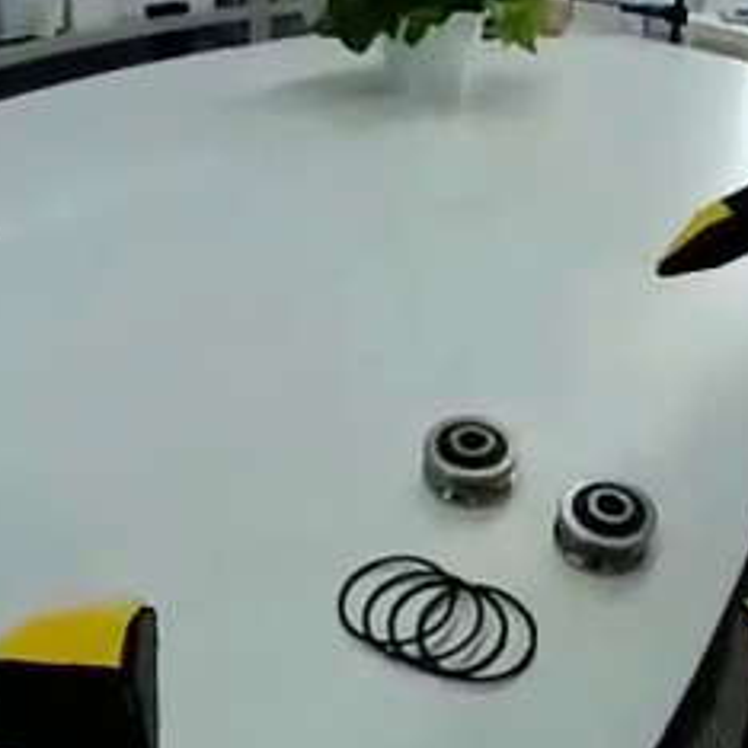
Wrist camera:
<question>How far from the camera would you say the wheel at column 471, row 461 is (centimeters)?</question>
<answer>28.7 cm</answer>
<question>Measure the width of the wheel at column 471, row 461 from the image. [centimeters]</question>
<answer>4.0 cm</answer>
